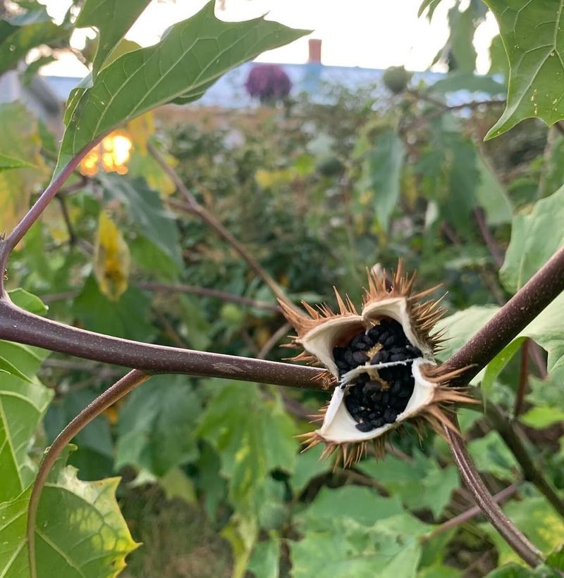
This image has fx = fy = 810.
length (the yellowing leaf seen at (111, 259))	5.2 cm
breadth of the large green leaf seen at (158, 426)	6.9 cm
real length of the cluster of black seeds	3.6 cm
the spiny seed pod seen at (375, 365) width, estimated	5.4 cm
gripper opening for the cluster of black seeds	2.4 cm
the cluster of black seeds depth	25.8 cm
